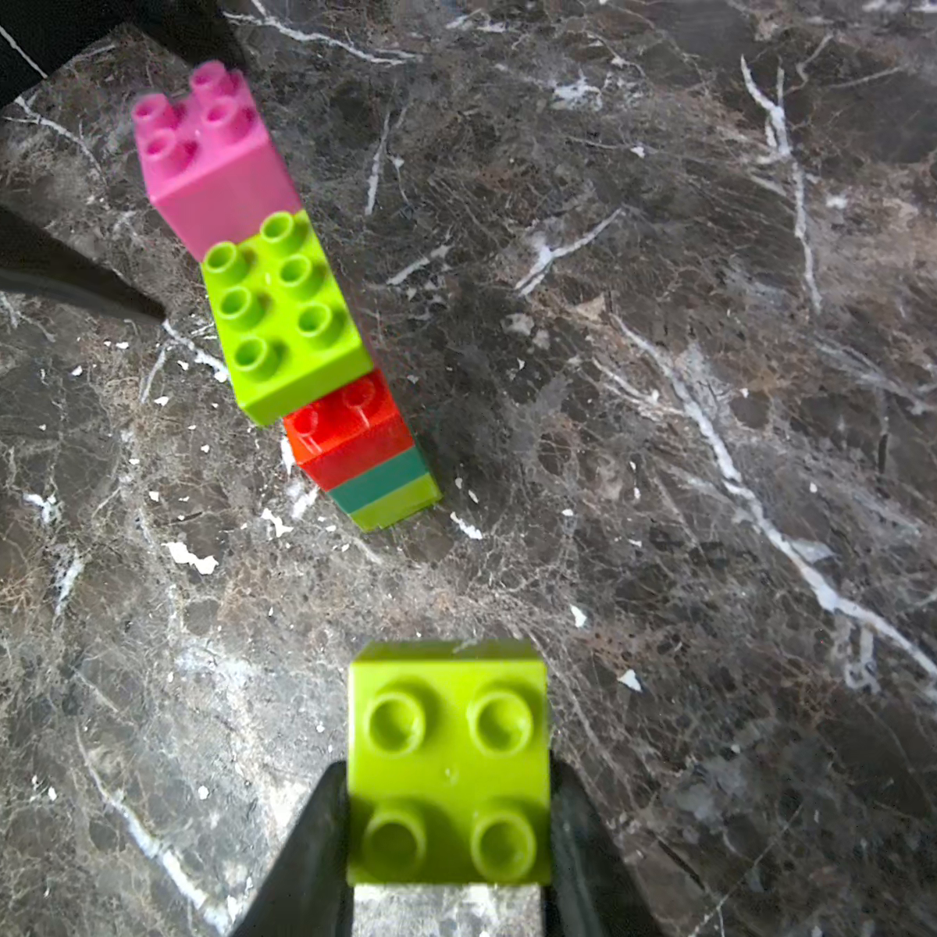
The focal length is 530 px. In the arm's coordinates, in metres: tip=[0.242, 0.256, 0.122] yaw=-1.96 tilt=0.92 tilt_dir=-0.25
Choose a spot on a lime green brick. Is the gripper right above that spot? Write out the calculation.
Lime green brick: pixel (447, 759)
Going straight down, the gripper lands at: (446, 781)
Error right in the picture ≈ 0.004 m
Error up in the picture ≈ 0.004 m
Picture right, in the arm's axes = (cos(yaw), sin(yaw)) = (cos(-1.96), sin(-1.96)) = (-0.379, -0.925)
Picture up, in the arm's axes = (-sin(yaw), cos(yaw)) = (0.925, -0.379)
Move = error right · picture right + error up · picture up = 0.004 · (-0.379, -0.925) + 0.004 · (0.925, -0.379) = (0.002, -0.005) m
Goal = tip + move = (0.242, 0.256) + (0.002, -0.005) = (0.244, 0.251) m
Distance to move = √(0.002² + (-0.005)²) = 0.005 m
Lined up (within 0.02 m)? 0.005 < 0.02, so yes
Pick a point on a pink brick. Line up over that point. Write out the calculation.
Pink brick: pixel (218, 180)
Going straight down, the gripper lands at: (446, 781)
Error right in the picture ≈ -0.050 m
Error up in the picture ≈ 0.120 m
Picture right, in the arm's axes = (cos(yaw), sin(yaw)) = (cos(-1.96), sin(-1.96)) = (-0.379, -0.925)
Picture up, in the arm's axes = (-sin(yaw), cos(yaw)) = (0.925, -0.379)
Move = error right · picture right + error up · picture up = -0.050 · (-0.379, -0.925) + 0.120 · (0.925, -0.379) = (0.130, 0.001) m
Goal = tip + move = (0.242, 0.256) + (0.130, 0.001) = (0.372, 0.257) m
Distance to move = √(0.130² + 0.001²) = 0.130 m
Lined up before the move (within 0.02 m)? 0.130 ≥ 0.02, so no
